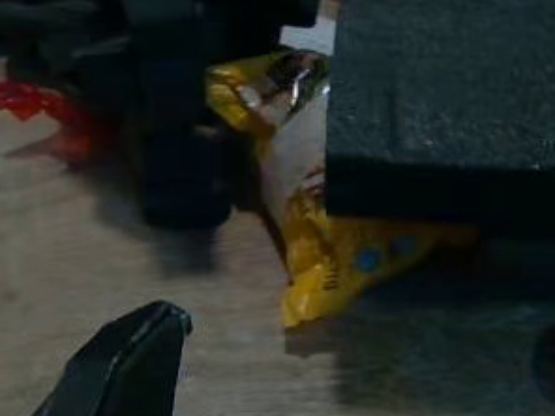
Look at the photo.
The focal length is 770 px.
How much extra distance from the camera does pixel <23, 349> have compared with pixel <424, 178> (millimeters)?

~48 millimetres

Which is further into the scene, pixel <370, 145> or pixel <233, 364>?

pixel <233, 364>

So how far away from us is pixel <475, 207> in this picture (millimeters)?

~184 millimetres

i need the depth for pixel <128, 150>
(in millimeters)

~280 millimetres

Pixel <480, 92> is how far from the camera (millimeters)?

~208 millimetres

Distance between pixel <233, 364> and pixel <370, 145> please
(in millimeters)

~79 millimetres

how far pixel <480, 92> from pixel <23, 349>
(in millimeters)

~151 millimetres

